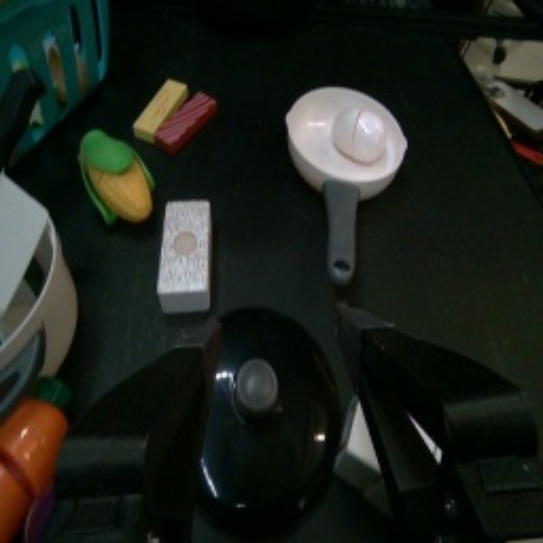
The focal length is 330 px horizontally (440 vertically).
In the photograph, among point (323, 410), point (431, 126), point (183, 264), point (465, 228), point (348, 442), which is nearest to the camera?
point (348, 442)

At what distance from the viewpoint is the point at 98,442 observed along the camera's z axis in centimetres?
7.0

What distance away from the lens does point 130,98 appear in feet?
1.251

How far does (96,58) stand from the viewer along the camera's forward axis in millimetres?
371

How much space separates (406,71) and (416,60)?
3.4cm

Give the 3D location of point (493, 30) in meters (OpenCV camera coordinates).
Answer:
(0.373, -0.309, 0.557)

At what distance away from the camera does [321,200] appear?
1.056 feet

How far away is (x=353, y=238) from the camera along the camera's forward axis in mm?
256

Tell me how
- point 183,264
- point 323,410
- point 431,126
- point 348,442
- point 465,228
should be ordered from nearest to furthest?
1. point 348,442
2. point 323,410
3. point 183,264
4. point 465,228
5. point 431,126

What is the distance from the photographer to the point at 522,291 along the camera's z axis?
28.6 centimetres

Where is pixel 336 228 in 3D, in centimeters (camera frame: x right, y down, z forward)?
(5.0, -2.7, 26.0)

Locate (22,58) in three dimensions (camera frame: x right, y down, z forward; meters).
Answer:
(-0.215, -0.139, 0.283)

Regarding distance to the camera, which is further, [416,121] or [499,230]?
[416,121]

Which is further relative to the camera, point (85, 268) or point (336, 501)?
point (85, 268)

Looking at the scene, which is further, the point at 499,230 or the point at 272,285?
the point at 499,230

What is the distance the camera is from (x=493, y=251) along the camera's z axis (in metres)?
0.306

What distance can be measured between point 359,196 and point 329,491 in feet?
0.604

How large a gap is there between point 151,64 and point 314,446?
0.396 m

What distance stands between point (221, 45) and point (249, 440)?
1.335 feet

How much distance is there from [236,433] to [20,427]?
114 mm

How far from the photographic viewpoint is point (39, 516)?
0.157 metres

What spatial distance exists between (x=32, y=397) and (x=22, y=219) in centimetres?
8.4

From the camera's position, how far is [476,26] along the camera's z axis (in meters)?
0.548
